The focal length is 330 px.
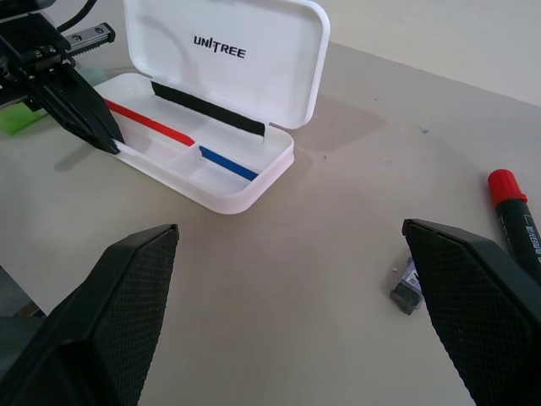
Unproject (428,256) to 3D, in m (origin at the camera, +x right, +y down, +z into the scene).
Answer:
(0.043, 0.014, 0.087)

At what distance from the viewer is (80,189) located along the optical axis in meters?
0.256

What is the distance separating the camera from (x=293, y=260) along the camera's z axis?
21.7 centimetres

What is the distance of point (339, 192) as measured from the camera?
0.830 feet

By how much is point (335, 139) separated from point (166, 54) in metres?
0.171

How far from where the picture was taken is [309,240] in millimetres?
226

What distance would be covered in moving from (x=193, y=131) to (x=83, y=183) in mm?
98

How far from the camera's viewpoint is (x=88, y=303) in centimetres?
5.9

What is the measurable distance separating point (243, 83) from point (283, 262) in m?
0.147

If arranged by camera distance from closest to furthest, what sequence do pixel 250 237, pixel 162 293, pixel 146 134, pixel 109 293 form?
pixel 109 293
pixel 162 293
pixel 250 237
pixel 146 134

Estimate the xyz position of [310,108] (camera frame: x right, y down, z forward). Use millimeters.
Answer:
(33, -68, 243)

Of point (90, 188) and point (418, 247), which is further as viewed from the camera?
point (90, 188)

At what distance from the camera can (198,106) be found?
0.992 feet

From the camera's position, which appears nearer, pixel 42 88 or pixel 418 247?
pixel 418 247

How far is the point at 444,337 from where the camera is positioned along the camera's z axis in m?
0.079

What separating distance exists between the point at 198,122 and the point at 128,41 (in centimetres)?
10.4

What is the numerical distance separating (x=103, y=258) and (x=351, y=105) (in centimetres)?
29.7

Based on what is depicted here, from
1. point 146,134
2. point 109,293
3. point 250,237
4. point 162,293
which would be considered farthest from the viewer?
point 146,134

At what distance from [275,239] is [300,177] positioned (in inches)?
2.40

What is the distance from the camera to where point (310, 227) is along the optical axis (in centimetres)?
23.3

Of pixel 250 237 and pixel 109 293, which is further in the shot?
pixel 250 237

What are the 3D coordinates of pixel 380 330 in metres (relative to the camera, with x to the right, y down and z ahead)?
(0.066, 0.073, 0.190)

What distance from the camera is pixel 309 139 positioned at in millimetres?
289
